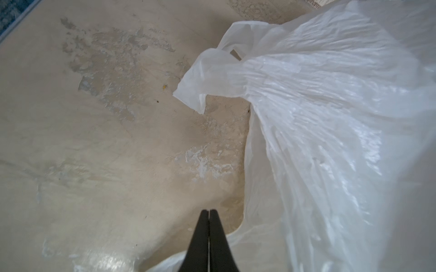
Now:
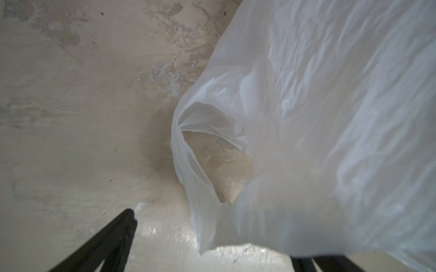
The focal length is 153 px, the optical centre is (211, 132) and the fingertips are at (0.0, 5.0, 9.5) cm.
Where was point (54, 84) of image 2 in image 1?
[107, 152]
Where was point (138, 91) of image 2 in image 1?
[174, 168]
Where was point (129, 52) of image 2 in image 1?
[172, 136]
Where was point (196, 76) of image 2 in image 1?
[220, 163]
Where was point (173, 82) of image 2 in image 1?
[202, 165]
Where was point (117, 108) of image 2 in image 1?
[154, 181]
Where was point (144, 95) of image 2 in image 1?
[177, 173]
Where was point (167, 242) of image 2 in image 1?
out of view
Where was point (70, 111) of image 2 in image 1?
[115, 178]
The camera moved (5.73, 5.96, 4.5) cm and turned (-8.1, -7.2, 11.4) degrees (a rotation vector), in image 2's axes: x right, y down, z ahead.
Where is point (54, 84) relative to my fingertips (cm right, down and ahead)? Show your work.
Match in image 1: (107, 152)
Lens distortion: small
Corrected for the turn = (107, 152) rotated by (8.1, 7.2, -11.4) degrees = (138, 146)
Shift in x = 138 − 54 = 84 px
Pixels from centre = 138 − 211 = -73 px
Depth = (focal length × move right − pixels from centre × move ahead) ÷ shift = (153 × 5.73 − (-73) × 4.5) ÷ 84 = (876.69 − (-328.5)) ÷ 84 = 1205.19 ÷ 84 = 14.3 cm
Right of the camera ≈ -14.7 cm
Down from the camera ≈ -4.2 cm
From the fingertips = (right, down, depth) − fingertips = (-14.7, -4.2, 14.3) − (0.0, 5.0, 9.5) = (-14.7, -9.2, 4.8) cm
Between the fingers? no
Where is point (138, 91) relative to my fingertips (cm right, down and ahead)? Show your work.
Match in image 1: (174, 168)
Lens distortion: small
Corrected for the turn = (174, 168) rotated by (8.1, 7.2, -11.4) degrees = (200, 150)
Shift in x = 200 − 138 = 62 px
Pixels from centre = 200 − 211 = -11 px
Depth = (focal length × move right − pixels from centre × move ahead) ÷ shift = (153 × 5.73 − (-11) × 4.5) ÷ 62 = (876.69 − (-49.5)) ÷ 62 = 926.19 ÷ 62 = 14.9 cm
Right of the camera ≈ -7.1 cm
Down from the camera ≈ -3.7 cm
From the fingertips = (right, down, depth) − fingertips = (-7.1, -3.7, 14.9) − (0.0, 5.0, 9.5) = (-7.1, -8.7, 5.4) cm
Between the fingers? no
